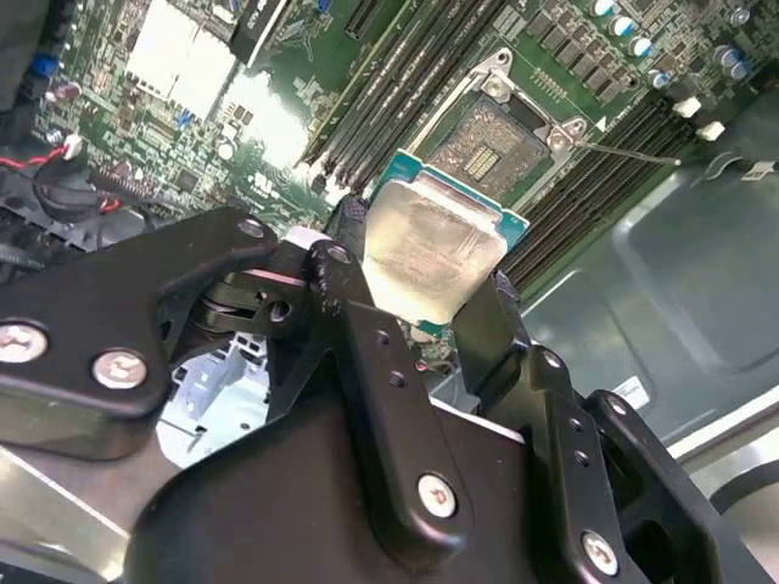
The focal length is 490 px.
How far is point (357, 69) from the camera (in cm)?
24.8
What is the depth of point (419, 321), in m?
0.160
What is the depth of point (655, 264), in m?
0.254
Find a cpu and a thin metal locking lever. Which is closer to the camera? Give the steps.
Cpu: pixel (427, 248), depth ≈ 14.3 cm
Thin metal locking lever: pixel (623, 155), depth ≈ 26.7 cm
Compare the depths: 14.3 < 26.7
Closer: cpu
